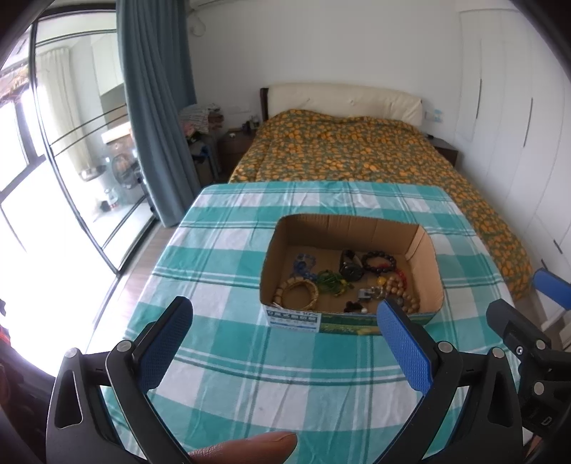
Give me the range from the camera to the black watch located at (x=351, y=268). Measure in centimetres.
39.7 cm
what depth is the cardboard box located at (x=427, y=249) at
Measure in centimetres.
35.1 cm
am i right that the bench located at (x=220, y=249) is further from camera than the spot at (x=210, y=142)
no
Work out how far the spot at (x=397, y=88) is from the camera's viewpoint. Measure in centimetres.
175.1 cm
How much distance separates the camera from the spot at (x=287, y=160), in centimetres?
154.0 cm
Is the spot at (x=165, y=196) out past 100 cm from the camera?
yes
